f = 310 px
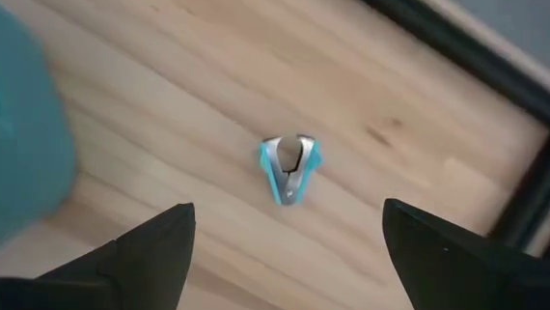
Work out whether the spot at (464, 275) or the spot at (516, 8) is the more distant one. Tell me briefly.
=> The spot at (516, 8), it's more distant.
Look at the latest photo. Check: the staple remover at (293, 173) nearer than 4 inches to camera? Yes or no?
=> No.
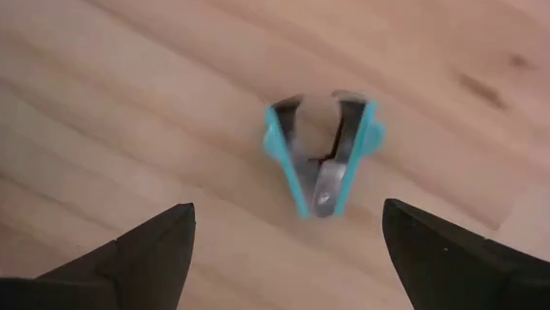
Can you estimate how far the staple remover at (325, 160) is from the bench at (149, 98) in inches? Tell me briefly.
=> They're about 3.4 inches apart.
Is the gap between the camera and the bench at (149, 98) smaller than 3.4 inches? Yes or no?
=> No.
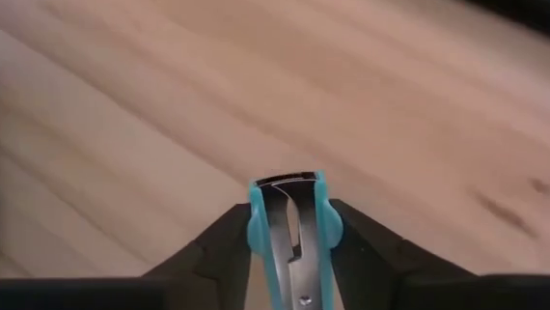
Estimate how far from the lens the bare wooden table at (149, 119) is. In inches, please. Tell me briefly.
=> Somewhere near 6.1 inches.
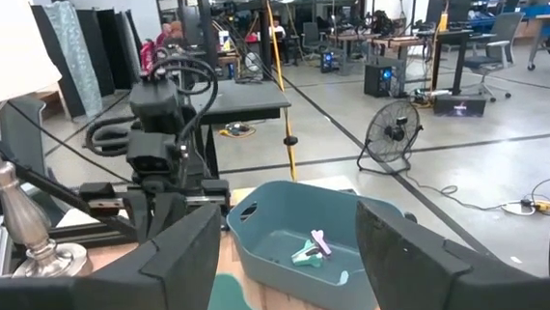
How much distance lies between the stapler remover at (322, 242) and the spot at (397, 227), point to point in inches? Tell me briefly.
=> That's roughly 20.9 inches.
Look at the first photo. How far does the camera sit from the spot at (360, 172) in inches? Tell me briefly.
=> I'd say 10.4 inches.
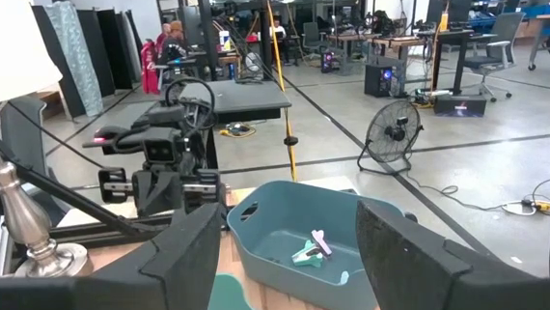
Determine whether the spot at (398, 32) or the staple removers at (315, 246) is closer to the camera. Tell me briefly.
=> Going with the staple removers at (315, 246).
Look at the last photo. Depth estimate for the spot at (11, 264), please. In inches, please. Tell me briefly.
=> Roughly 22.7 inches from the viewpoint.
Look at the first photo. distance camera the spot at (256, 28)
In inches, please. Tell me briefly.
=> Around 9.7 inches.
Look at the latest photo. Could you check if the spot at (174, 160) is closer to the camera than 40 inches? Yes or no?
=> Yes.
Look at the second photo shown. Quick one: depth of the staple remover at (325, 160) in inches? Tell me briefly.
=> 5.4 inches or so.
